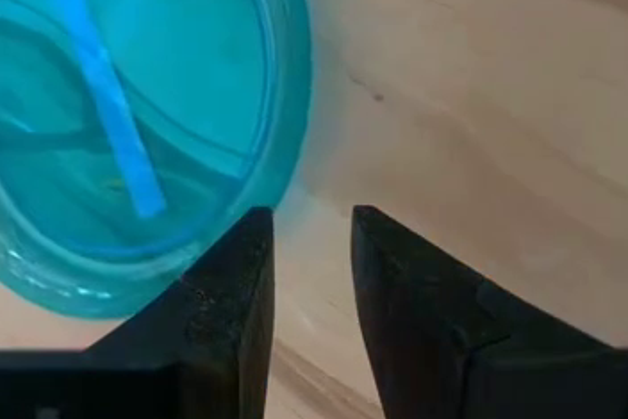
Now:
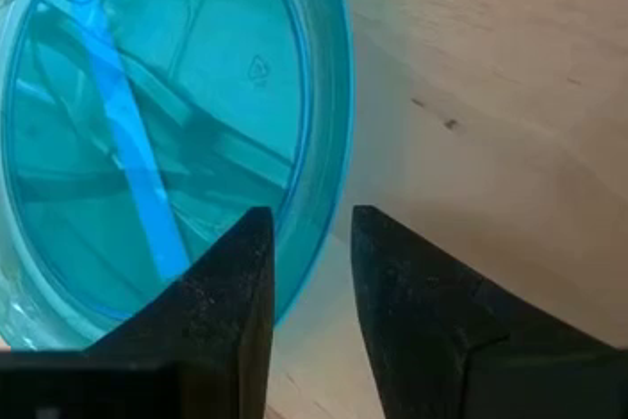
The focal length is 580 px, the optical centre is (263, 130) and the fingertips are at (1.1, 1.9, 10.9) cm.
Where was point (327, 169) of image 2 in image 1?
[289, 130]
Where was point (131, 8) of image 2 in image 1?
out of view
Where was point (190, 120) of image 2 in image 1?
[163, 85]
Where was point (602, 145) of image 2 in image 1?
[480, 118]
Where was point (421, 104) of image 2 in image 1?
[357, 81]
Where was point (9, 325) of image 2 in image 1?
[12, 268]
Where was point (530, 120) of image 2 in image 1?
[433, 98]
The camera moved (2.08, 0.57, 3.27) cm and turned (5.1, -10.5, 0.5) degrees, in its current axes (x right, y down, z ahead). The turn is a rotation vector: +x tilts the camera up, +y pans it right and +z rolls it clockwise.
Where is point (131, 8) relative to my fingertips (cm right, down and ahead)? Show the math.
Same point in image 1: out of view, so can't triangulate
Depth ≈ 16.6 cm
Right of the camera = (x − centre x) × depth ÷ focal length = (131 − 263) × 16.6 ÷ 580 = -3.8 cm
Down from the camera = (y − centre y) × depth ÷ focal length = (8 − 130) × 16.6 ÷ 580 = -3.5 cm
From the fingertips = (right, down, depth) − fingertips = (-3.8, -3.5, 16.6) − (1.1, 1.9, 10.9) = (-4.9, -5.4, 5.7) cm
Is that point where the fingertips would close? no
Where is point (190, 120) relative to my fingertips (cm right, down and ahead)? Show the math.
Same point in image 1: (163, 85)
Lens distortion: small
With the camera's turn undone = (163, 85) rotated by (-5.1, 10.5, -0.5) degrees = (270, 138)
Shift in x = 270 − 190 = 80 px
Pixels from centre = 270 − 263 = 7 px
Depth = (focal length × move right − pixels from centre × move ahead) ÷ shift = (580 × 2.08 − 7 × 3.27) ÷ 80 = (1206.4 − 22.89) ÷ 80 = 1183.51 ÷ 80 = 14.8 cm
Right of the camera = (x − centre x) × depth ÷ focal length = (190 − 263) × 14.8 ÷ 580 = -1.9 cm
Down from the camera = (y − centre y) × depth ÷ focal length = (120 − 130) × 14.8 ÷ 580 = -0.3 cm
From the fingertips = (right, down, depth) − fingertips = (-1.9, -0.3, 14.8) − (1.1, 1.9, 10.9) = (-3.0, -2.2, 3.9) cm
Is that point where the fingertips would close? no
